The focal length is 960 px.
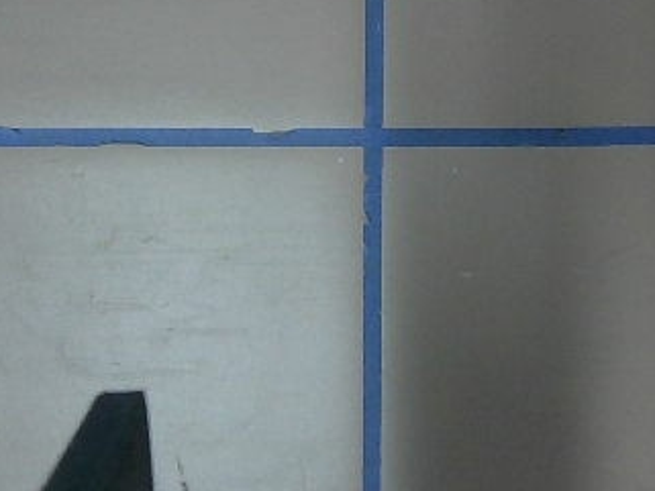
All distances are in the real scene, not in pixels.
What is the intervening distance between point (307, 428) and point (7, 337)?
16.9 cm

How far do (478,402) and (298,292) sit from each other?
0.114 meters

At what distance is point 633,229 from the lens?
1.643 ft

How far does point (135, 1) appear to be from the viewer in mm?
492

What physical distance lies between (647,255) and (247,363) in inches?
8.72

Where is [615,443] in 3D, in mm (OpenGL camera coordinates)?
(156, -107, -521)

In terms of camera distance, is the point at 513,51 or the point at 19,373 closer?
the point at 513,51

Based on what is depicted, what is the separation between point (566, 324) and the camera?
1.677ft

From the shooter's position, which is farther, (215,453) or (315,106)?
(215,453)

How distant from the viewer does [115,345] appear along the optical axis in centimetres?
52.4

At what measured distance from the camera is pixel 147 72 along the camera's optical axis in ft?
1.635

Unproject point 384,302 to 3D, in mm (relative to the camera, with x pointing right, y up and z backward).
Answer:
(31, -30, -513)

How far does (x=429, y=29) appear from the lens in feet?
1.601

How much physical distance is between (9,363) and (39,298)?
0.040m

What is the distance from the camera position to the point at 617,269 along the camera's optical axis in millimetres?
505

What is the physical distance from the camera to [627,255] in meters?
0.503

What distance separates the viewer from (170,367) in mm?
525

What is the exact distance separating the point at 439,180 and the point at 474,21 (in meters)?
0.085

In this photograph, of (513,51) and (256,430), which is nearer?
(513,51)

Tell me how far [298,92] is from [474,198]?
0.108 m

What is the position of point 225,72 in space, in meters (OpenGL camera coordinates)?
(-0.053, 0.091, -0.497)
